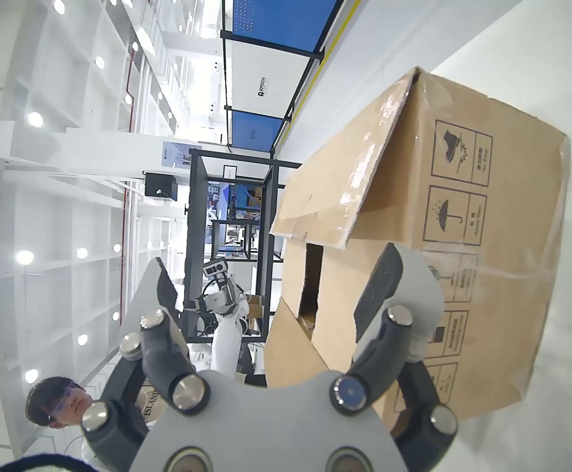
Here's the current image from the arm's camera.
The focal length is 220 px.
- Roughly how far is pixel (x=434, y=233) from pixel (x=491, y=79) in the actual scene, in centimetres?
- 22 centimetres.
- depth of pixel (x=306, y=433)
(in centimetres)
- 5 centimetres.
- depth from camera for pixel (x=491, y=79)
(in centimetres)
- 20 centimetres.
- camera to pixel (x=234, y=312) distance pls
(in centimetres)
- 63 centimetres.
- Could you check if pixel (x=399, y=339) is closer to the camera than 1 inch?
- No.
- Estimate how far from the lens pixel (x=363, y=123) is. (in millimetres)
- 174 millimetres.
